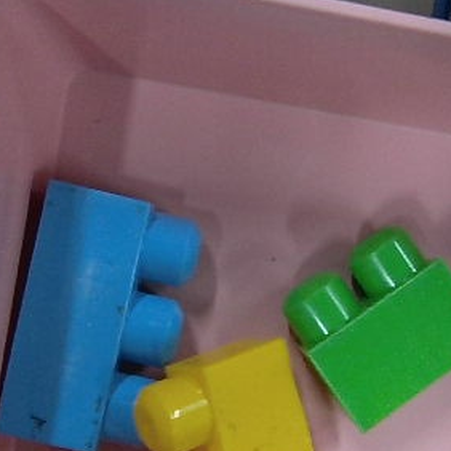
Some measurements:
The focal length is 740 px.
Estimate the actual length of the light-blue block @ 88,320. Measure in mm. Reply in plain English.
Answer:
Maybe 94 mm.
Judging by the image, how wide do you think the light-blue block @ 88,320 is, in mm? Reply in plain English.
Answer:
59 mm or so.
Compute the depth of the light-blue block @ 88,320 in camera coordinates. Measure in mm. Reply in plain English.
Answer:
Depth: 271 mm.
